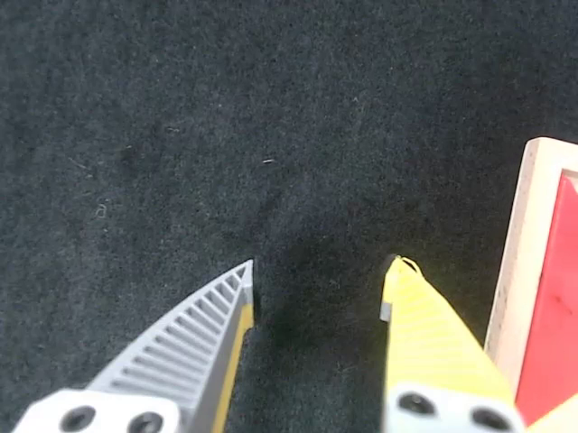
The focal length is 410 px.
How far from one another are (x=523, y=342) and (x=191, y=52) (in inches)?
6.26

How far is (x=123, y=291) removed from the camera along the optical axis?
14.7 centimetres

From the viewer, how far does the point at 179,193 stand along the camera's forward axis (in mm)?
150

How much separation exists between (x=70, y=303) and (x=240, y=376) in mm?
65

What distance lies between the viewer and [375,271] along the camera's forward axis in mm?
151

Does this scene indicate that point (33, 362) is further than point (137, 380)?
Yes

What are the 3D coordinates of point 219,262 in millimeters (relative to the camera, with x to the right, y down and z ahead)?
(-22, 18, 149)

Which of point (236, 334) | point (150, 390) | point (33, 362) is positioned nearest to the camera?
point (150, 390)

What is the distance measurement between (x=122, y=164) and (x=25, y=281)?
53 mm

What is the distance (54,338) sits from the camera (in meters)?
0.14

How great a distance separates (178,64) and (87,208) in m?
0.06

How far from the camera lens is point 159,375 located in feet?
0.28

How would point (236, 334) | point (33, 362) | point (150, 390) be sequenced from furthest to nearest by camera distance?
point (33, 362)
point (236, 334)
point (150, 390)

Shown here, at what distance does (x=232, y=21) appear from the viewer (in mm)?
156

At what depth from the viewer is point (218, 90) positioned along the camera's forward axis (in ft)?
0.50

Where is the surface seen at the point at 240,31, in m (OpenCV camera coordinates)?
(-0.014, -0.068, 0.156)

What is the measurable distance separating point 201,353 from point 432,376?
0.05 metres

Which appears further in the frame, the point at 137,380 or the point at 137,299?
the point at 137,299

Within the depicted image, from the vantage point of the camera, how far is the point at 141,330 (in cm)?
14.6

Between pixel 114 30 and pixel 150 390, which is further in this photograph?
pixel 114 30

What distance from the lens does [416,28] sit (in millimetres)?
159

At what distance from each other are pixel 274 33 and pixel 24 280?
0.419ft

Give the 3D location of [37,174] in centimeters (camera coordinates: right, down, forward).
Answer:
(-8.7, -1.3, 14.9)
